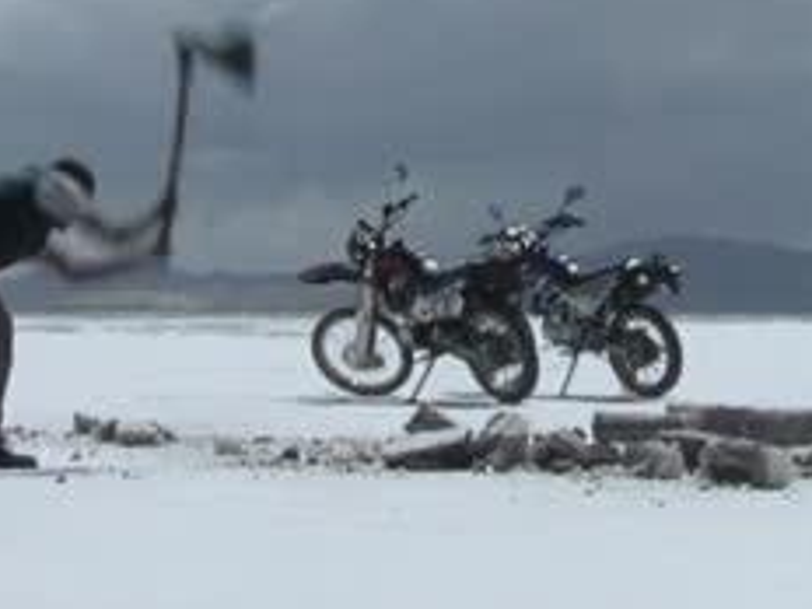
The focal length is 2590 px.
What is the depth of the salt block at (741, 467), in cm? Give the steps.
Opposite edges: (700, 459), (796, 469)
Actual span ≈ 38.5 cm
Span in the image = √((796 − 700)² + (469 − 459)²) = 97 px
Distance from the camera = focal length × actual span ÷ span in the image = 2590 × 38.5 ÷ 97 = 1028.0 cm
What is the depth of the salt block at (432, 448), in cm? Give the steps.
Opposite edges: (380, 451), (474, 448)
Actual span ≈ 40.3 cm
Span in the image = √((474 − 380)² + (451 − 448)²) = 94 px
Distance from the camera = focal length × actual span ÷ span in the image = 2590 × 40.3 ÷ 94 = 1110.4 cm
